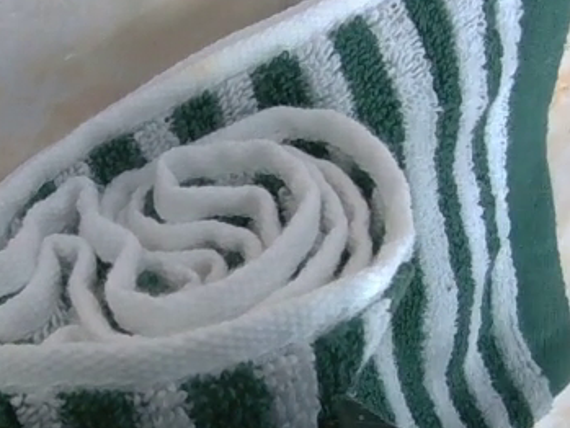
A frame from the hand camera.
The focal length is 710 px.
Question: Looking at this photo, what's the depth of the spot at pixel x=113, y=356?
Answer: Close to 8.8 centimeters.

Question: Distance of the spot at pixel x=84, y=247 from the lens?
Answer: Depth: 10.4 centimeters.

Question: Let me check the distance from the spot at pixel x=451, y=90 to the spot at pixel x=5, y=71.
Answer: About 9.5 centimeters.

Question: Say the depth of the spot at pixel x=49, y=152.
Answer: It's 11.6 centimeters away.

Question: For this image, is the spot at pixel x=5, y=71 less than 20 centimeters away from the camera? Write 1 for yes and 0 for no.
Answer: 1

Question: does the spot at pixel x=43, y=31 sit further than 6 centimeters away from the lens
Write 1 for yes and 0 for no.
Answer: 1

